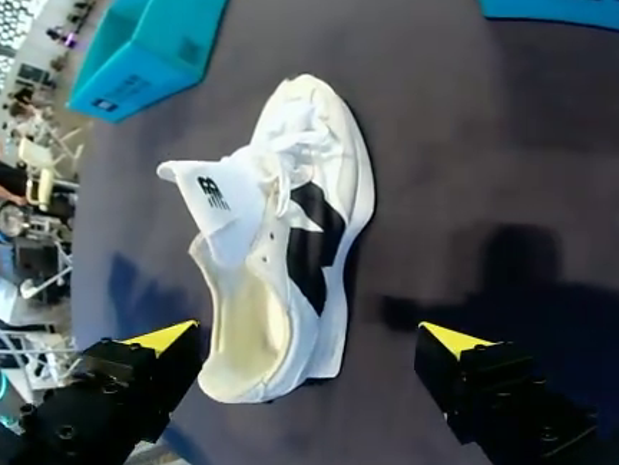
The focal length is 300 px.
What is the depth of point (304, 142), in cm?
21.7
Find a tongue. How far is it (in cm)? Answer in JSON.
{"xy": [224, 198], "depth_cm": 16.6}
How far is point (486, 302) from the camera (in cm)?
20.5
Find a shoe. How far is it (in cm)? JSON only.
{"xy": [281, 208], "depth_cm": 19.9}
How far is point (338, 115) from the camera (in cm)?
24.0
